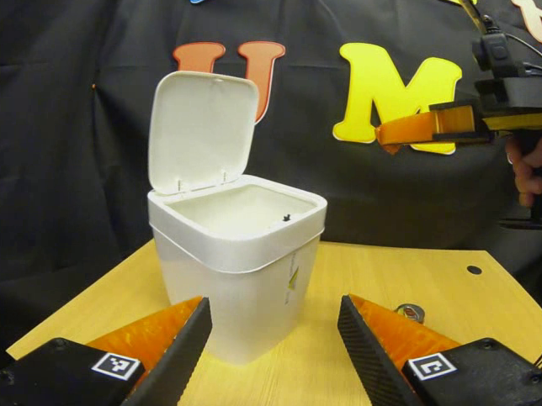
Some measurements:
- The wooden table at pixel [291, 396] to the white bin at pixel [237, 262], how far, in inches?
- about 10.4in
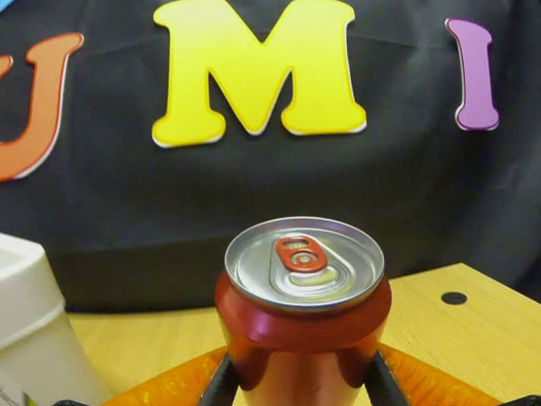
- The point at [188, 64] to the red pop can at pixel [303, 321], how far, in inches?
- about 19.0in
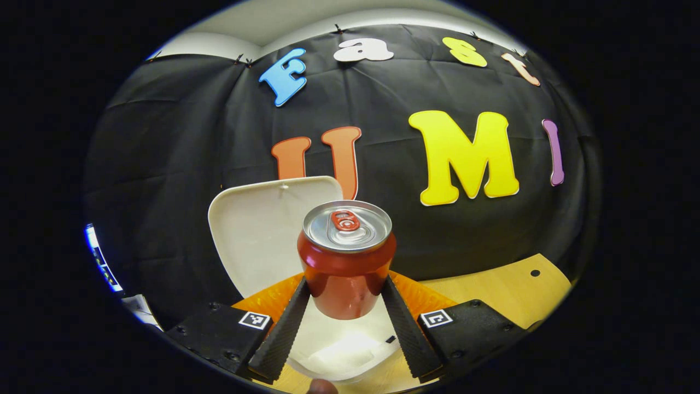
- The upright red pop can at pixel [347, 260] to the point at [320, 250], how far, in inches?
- about 0.6in
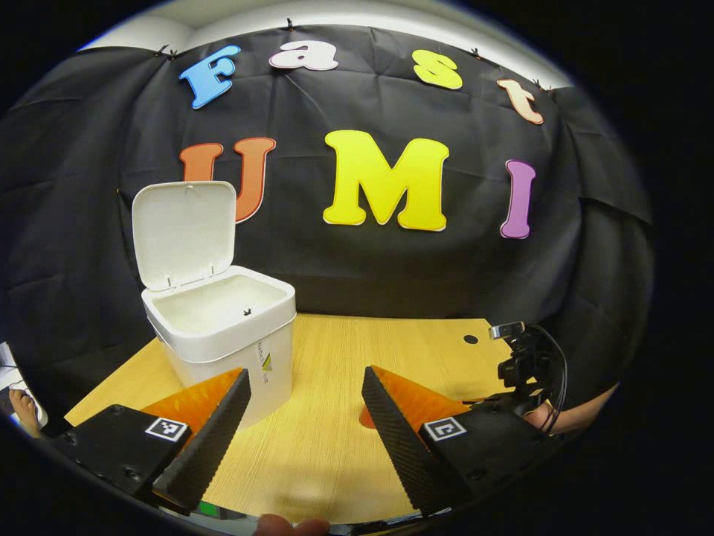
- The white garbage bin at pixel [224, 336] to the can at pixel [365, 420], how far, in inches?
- about 12.9in
